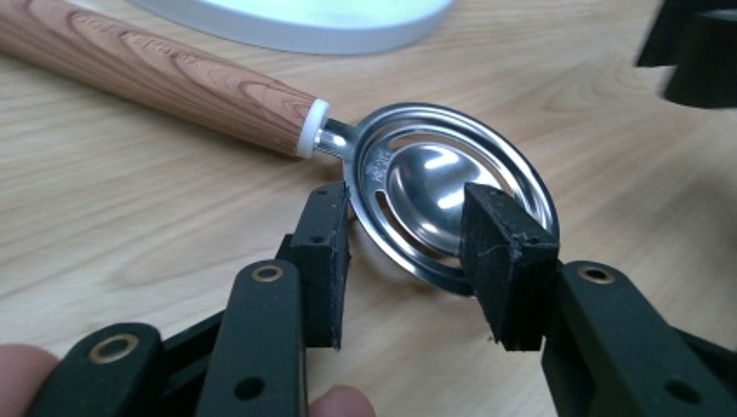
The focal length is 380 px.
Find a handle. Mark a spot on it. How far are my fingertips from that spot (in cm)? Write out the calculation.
Where the fingertips would meet: at (402, 215), depth ≈ 11.2 cm
Handle: at (155, 72), depth ≈ 10.1 cm
Forward = object depth - fingertip depth = 10.1 - 11.2 = -1.1 cm
Right of the fingertips ≈ -6.8 cm
Down from the fingertips ≈ -3.9 cm
Distance = sqrt(forward^2 + right^2 + down^2) = sqrt((-1.1)^2 + (-6.8)^2 + (-3.9)^2) = 7.9 cm
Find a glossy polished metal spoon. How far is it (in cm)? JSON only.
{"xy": [418, 150], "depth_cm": 11.5}
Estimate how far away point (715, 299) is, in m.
0.152
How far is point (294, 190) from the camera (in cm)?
11.6
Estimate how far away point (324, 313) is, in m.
0.072
